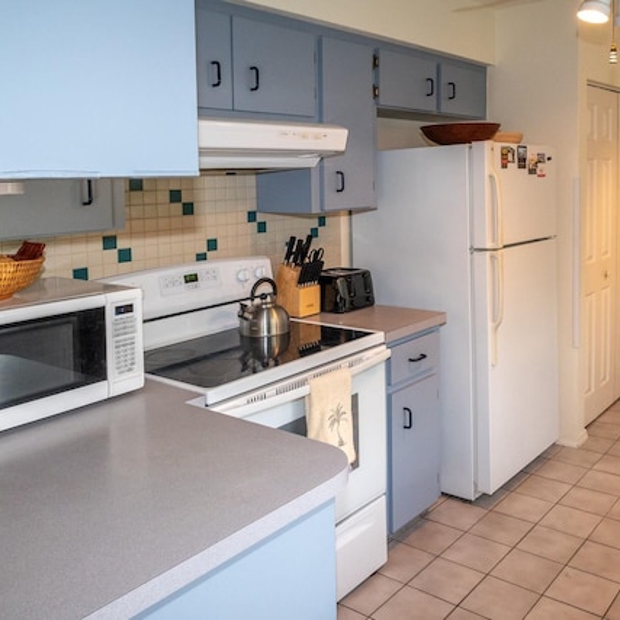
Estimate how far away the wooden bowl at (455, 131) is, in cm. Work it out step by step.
Endpoints: (421, 132), (499, 128)
Physical span ≈ 34.5 cm
Span in the image = √((499 − 421)² + (132 − 128)²) = 78 px
Focal length ≈ 720 px
Depth = focal length × physical span ÷ span in the image = 720 × 34.5 ÷ 78 = 318.5 cm
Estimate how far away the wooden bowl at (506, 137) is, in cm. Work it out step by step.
Endpoints: (493, 137), (523, 138)
Physical span ≈ 14.2 cm
Span in the image = √((523 − 493)² + (138 − 137)²) = 30 px
Depth = focal length × physical span ÷ span in the image = 720 × 14.2 ÷ 30 = 340.8 cm
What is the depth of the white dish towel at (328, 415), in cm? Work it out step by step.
Endpoints: (343, 366), (349, 464)
Physical span ≈ 31.9 cm
Span in the image = √((349 − 343)² + (464 − 366)²) = 98 px
Depth = focal length × physical span ÷ span in the image = 720 × 31.9 ÷ 98 = 234.4 cm
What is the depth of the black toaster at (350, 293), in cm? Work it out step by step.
Endpoints: (320, 290), (374, 290)
Physical span ≈ 23.2 cm
Span in the image = 374 − 320 = 54 px
Depth = focal length × physical span ÷ span in the image = 720 × 23.2 ÷ 54 = 309.3 cm
